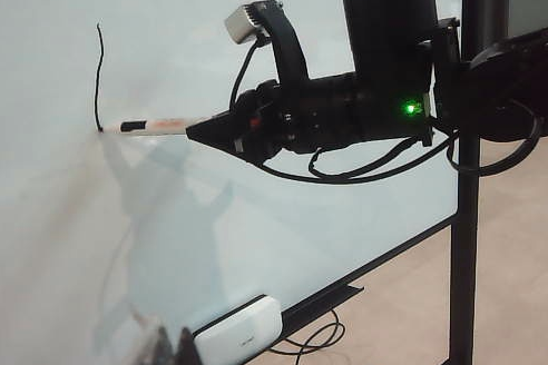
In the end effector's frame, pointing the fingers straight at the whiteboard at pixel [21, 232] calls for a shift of 18.6 centimetres left and 23.4 centimetres down.
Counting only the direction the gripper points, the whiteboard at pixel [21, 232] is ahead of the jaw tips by 32.2 centimetres.
